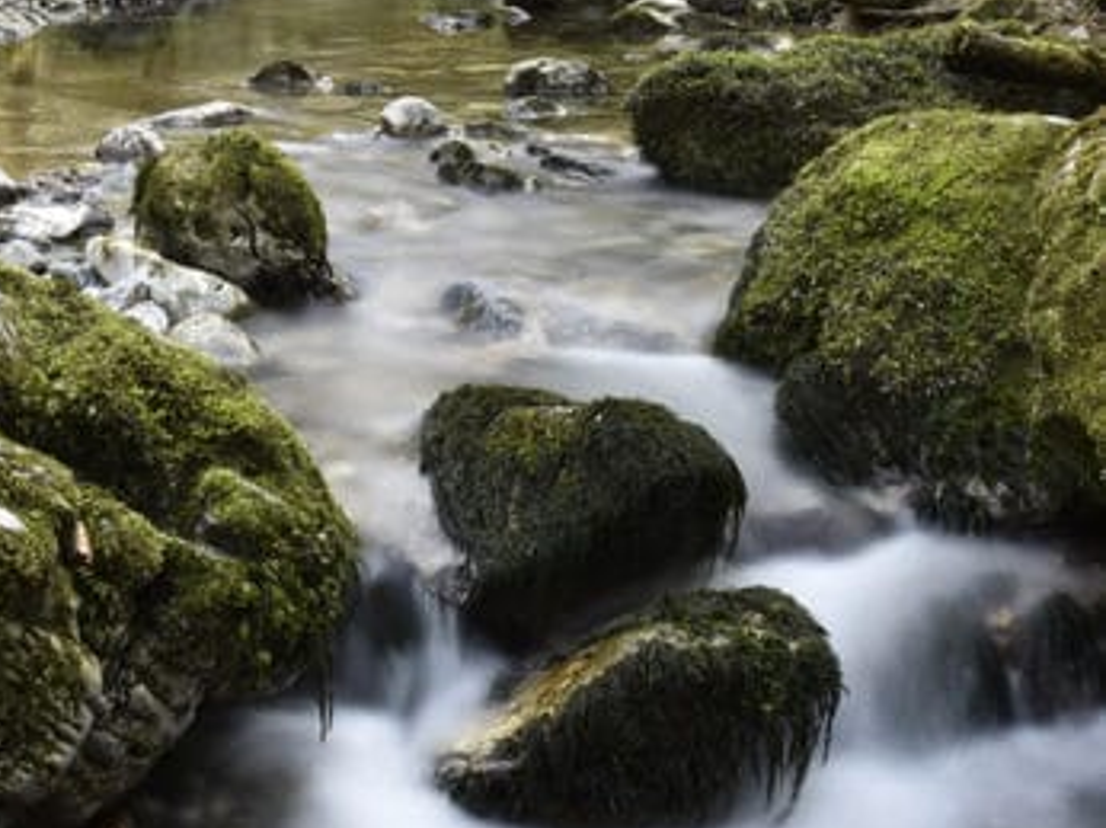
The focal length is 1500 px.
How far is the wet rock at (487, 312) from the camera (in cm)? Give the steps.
Endpoints: (441, 293), (521, 330)
Actual span ≈ 27.4 cm
Apparent span = sqrt((521 - 441)^2 + (330 - 293)^2) = 88 px
Distance from the camera = focal length * actual span / apparent span = 1500 * 27.4 / 88 = 467.0 cm
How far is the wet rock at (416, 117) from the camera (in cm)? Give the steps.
Endpoints: (378, 118), (446, 118)
Actual span ≈ 32.0 cm
Apparent span = 446 - 378 = 68 px
Distance from the camera = focal length * actual span / apparent span = 1500 * 32.0 / 68 = 705.9 cm
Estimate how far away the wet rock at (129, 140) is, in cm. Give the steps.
Endpoints: (93, 155), (160, 135)
Actual span ≈ 29.8 cm
Apparent span = sqrt((160 - 93)^2 + (155 - 135)^2) = 70 px
Distance from the camera = focal length * actual span / apparent span = 1500 * 29.8 / 70 = 638.6 cm
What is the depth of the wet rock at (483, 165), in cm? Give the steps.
Endpoints: (428, 159), (526, 176)
Actual span ≈ 41.3 cm
Apparent span = sqrt((526 - 428)^2 + (176 - 159)^2) = 99 px
Distance from the camera = focal length * actual span / apparent span = 1500 * 41.3 / 99 = 625.8 cm
